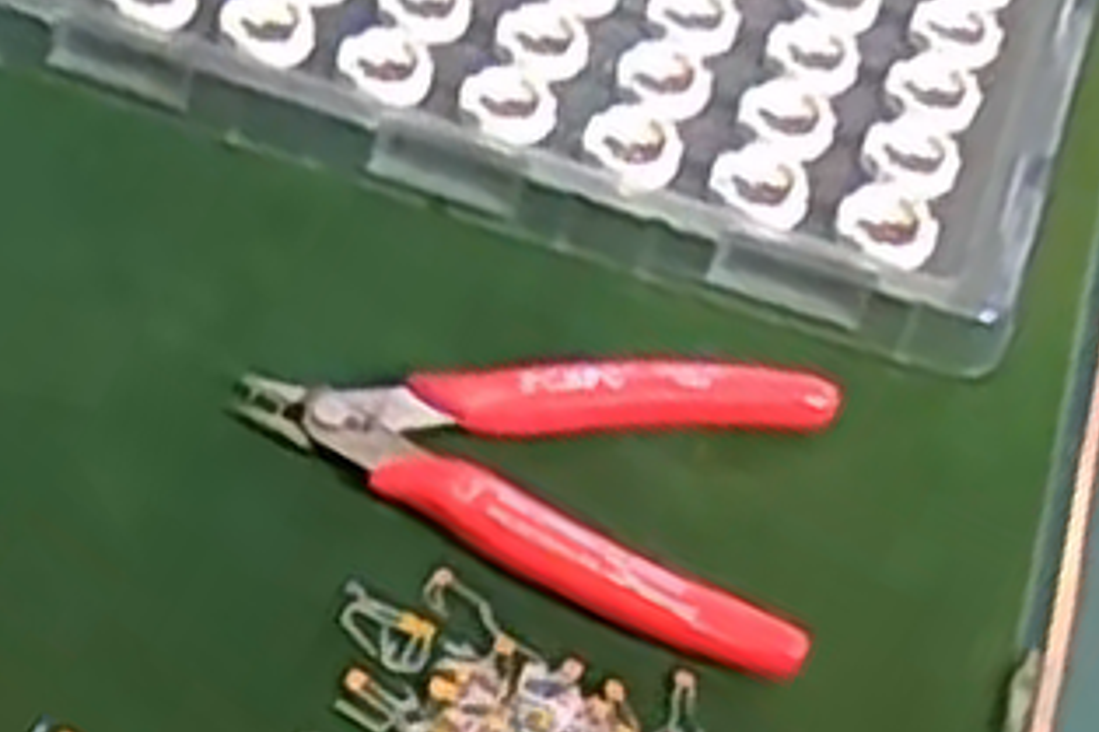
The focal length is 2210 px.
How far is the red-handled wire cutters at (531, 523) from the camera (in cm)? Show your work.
Endpoints: (240, 380), (807, 655)
True size ≈ 13.2 cm
Size in pixels = sqrt((807 - 240)^2 + (655 - 380)^2) = 630 px
Depth = focal length * true size / size in pixels = 2210 * 13.2 / 630 = 46.3 cm
